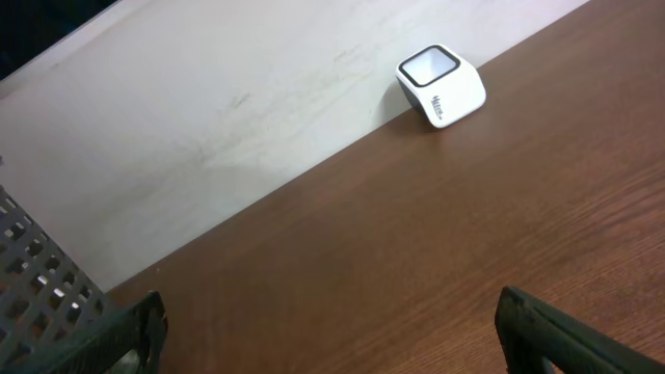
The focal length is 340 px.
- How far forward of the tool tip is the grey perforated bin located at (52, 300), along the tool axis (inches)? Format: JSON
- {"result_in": 6.7}
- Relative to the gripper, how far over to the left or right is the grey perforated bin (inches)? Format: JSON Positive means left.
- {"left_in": 10.7}
